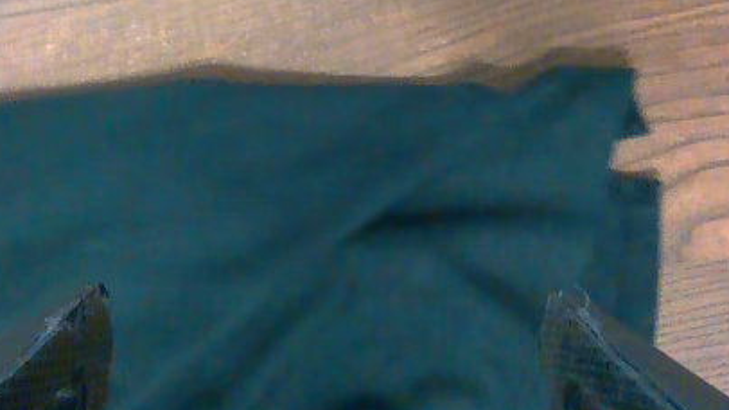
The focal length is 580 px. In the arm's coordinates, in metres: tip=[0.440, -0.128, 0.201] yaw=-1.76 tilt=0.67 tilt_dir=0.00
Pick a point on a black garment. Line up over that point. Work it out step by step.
Black garment: at (329, 232)
Spot straight below the gripper: (390, 281)
Offset right in the image ≈ -0.032 m
Offset up in the image ≈ 0.024 m
Image right, in the arm's axes = (cos(yaw), sin(yaw)) = (cos(-1.76), sin(-1.76)) = (-0.188, -0.982)
Image up, in the arm's axes = (-sin(yaw), cos(yaw)) = (0.982, -0.188)
Move = offset right · image right + offset up · image up = -0.032 · (-0.188, -0.982) + 0.024 · (0.982, -0.188) = (0.030, 0.027) m
New position = tip + move = (0.440, -0.128) + (0.030, 0.027) = (0.470, -0.101) m
Length of the move = √(0.030² + 0.027²) = 0.040 m
Lined up before the move (within 0.02 m)? 0.040 ≥ 0.02, so no
